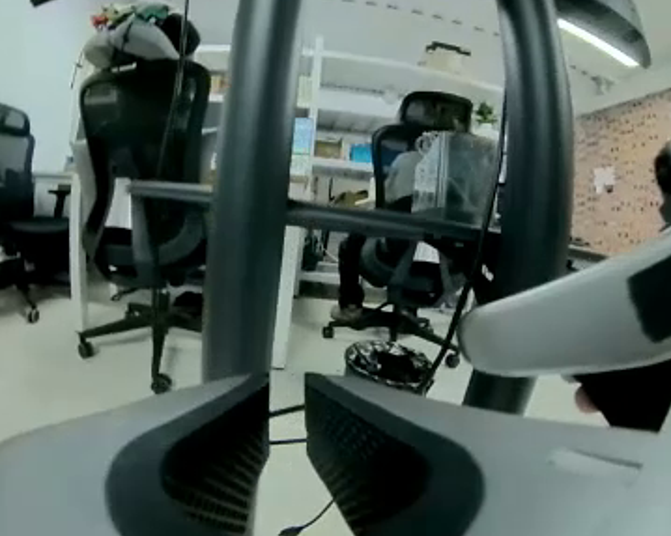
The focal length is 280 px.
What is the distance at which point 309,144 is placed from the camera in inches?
53.81

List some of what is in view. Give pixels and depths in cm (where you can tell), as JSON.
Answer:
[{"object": "cable", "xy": [288, 533]}, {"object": "screen stand", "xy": [266, 96], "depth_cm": 14.4}]

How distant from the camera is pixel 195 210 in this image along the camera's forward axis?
0.786 m

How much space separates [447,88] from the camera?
2069mm

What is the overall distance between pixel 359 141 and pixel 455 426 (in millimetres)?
2640

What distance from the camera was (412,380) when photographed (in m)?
0.756

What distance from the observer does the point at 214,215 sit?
0.154 m

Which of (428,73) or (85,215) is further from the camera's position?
(428,73)

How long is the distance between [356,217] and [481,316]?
4.95 inches

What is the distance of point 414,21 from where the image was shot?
2339 millimetres

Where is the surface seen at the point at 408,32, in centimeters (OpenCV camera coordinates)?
(85.4, -241.4, 238.1)

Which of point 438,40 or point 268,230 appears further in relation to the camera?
point 438,40

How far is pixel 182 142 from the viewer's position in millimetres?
708

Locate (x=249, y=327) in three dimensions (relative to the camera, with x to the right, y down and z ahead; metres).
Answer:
(-0.051, 0.037, 0.164)

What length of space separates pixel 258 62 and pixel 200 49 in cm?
227.2

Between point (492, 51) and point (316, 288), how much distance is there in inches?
125.87

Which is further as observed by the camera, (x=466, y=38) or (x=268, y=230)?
(x=466, y=38)

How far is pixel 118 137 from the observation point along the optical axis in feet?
2.236
